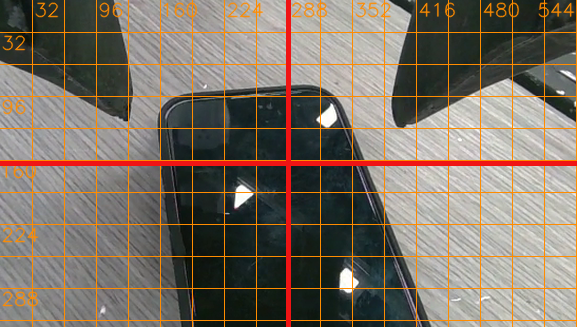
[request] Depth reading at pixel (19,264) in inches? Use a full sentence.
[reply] From the lens, pixel (19,264) is about 5.6in away.
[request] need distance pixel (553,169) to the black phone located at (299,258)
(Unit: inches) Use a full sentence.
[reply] In the real scene, pixel (553,169) and the black phone located at (299,258) are separated by 5.2in, point to point.
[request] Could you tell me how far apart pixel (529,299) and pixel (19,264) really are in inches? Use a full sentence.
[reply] Taking depth into account, pixel (529,299) and pixel (19,264) are 7.0in apart.
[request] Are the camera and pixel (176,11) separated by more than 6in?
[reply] Yes
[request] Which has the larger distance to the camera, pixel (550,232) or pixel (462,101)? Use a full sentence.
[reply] Of pixel (550,232) and pixel (462,101), the more distant from the viewpoint is pixel (462,101).
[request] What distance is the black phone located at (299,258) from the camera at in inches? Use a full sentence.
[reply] In camera coordinates, the black phone located at (299,258) has a depth of 5.9in.
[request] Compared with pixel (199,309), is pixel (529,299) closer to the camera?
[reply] No
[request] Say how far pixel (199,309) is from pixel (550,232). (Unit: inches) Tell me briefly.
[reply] Straight-line distance, pixel (199,309) to pixel (550,232): 5.7in.
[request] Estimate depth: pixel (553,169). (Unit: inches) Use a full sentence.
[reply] From the viewpoint of this photo, pixel (553,169) is 8.3in away.
